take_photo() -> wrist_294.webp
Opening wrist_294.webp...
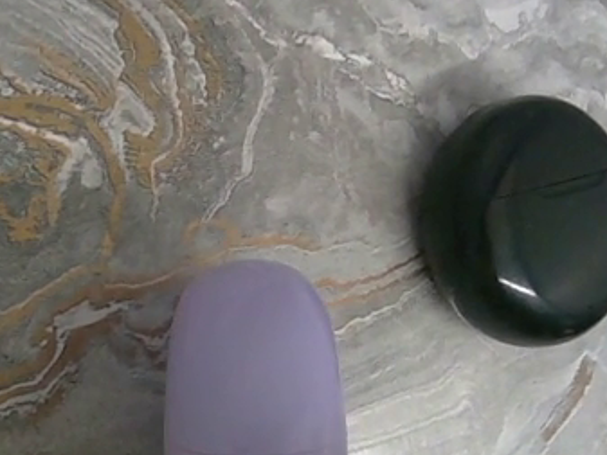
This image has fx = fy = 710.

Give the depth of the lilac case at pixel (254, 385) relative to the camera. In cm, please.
7.1
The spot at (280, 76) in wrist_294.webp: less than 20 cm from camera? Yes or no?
yes
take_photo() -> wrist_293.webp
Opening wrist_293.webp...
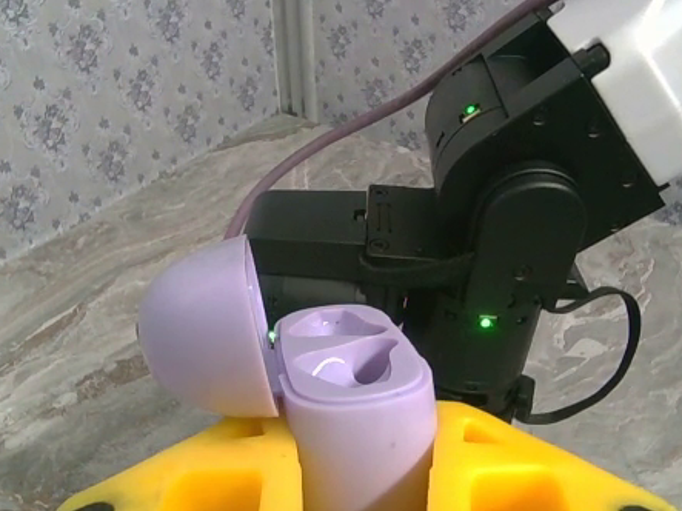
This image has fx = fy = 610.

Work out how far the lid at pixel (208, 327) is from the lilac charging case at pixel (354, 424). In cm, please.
2.1
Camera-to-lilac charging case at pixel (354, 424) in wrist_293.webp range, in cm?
7.5
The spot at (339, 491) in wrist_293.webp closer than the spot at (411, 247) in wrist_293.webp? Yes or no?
yes
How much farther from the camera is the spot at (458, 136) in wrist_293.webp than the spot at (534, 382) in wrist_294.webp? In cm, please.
4.0
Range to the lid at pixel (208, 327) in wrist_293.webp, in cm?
7.5
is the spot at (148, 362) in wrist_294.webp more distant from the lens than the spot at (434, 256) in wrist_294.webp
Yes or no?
no
